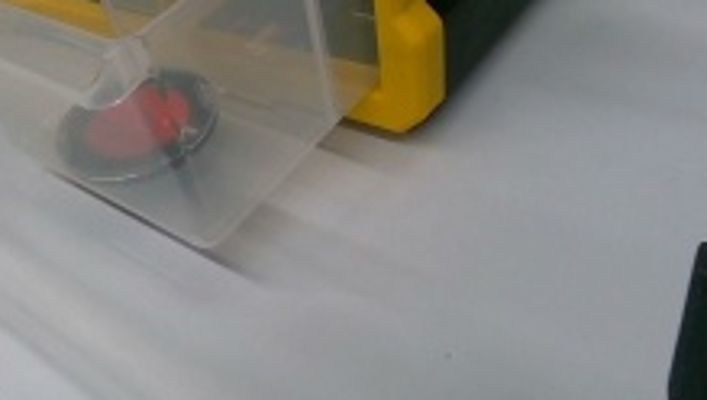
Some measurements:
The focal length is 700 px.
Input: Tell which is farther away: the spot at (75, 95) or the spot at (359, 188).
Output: the spot at (359, 188)
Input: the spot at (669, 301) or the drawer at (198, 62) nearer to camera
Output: the drawer at (198, 62)
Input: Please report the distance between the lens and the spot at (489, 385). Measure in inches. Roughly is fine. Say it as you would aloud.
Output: eight inches
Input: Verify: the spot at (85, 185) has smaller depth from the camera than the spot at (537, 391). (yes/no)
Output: no
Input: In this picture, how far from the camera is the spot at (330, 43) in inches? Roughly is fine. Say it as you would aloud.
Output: nine inches
